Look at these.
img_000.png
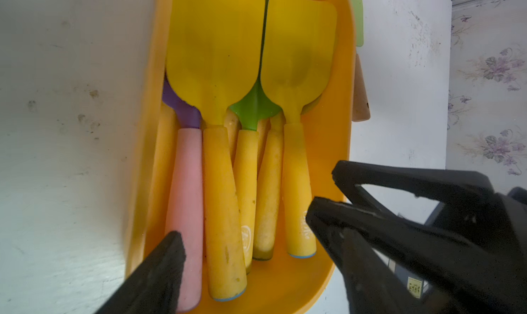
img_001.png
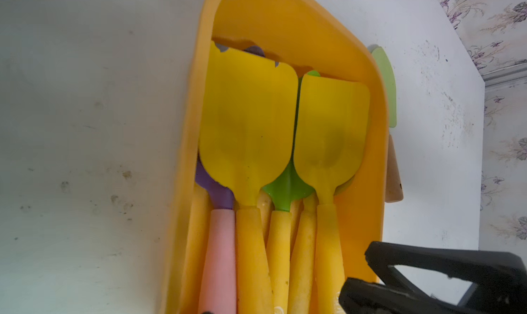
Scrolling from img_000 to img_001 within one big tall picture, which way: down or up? up
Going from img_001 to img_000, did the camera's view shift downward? yes
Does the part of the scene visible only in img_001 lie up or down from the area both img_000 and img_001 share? up
